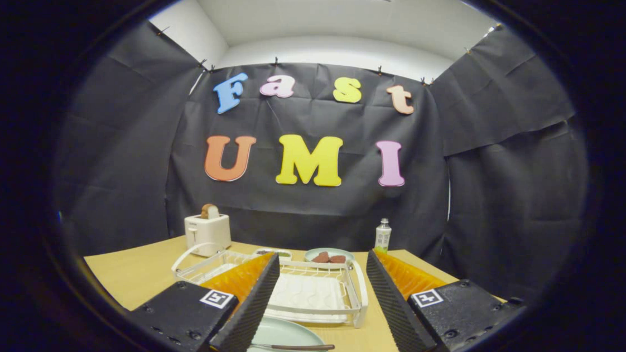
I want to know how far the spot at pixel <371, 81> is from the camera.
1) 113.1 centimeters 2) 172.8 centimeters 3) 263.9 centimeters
1) 113.1 centimeters
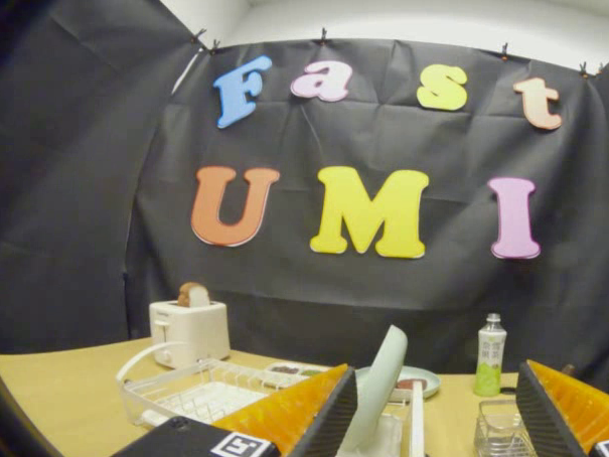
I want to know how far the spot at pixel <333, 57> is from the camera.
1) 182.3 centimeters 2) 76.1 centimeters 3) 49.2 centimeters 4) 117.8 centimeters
4) 117.8 centimeters
